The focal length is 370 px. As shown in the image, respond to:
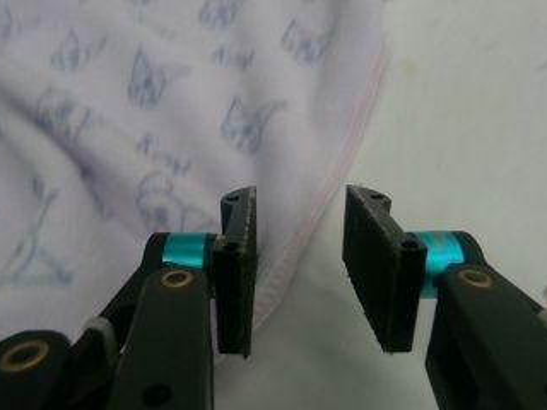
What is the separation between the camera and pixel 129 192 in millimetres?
138

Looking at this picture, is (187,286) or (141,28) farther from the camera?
(141,28)

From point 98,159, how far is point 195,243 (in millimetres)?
86

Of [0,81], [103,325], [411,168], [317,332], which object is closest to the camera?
[103,325]

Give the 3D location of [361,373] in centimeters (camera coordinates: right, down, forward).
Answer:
(2.6, 5.0, 11.1)

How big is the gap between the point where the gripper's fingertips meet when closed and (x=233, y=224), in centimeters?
3.3

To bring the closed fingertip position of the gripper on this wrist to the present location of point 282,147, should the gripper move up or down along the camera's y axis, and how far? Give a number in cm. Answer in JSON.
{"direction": "up", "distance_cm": 2.7}

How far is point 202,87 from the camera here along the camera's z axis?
162mm

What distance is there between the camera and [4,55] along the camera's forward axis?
0.568ft

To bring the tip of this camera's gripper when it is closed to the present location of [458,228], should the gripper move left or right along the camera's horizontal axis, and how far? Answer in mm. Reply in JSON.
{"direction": "right", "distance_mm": 55}

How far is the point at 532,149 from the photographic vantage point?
0.136 m

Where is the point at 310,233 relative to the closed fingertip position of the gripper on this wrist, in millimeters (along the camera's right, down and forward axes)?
(6, 2, 2)

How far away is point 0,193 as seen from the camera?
0.482 feet

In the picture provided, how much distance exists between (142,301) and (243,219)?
3.1cm

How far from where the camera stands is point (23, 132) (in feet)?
0.520

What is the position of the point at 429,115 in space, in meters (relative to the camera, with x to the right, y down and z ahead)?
(0.061, -0.035, 0.147)

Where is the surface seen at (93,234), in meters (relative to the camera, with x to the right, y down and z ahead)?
(-0.064, 0.011, 0.129)

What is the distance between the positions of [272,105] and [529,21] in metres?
0.125

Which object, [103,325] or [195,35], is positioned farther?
[195,35]

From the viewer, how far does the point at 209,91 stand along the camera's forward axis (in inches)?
6.36

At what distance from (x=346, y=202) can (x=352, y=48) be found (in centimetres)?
8.6

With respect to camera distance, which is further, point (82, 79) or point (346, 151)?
point (82, 79)

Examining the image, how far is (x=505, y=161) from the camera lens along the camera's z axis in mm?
135

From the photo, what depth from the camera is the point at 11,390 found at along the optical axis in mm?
47

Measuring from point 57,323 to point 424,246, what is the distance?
100 millimetres

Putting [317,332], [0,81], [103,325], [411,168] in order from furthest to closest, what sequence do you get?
1. [0,81]
2. [411,168]
3. [317,332]
4. [103,325]

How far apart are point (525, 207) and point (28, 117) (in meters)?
0.200
